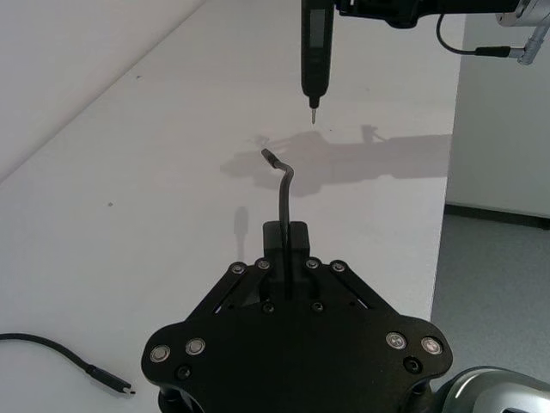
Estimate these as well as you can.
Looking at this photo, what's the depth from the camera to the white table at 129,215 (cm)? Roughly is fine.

35

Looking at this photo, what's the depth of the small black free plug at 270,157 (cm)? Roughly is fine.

37

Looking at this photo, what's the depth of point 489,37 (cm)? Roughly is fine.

77

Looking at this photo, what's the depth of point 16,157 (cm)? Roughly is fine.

44

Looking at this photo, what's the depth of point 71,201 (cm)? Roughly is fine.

38

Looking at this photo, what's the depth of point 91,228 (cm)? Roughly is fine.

35

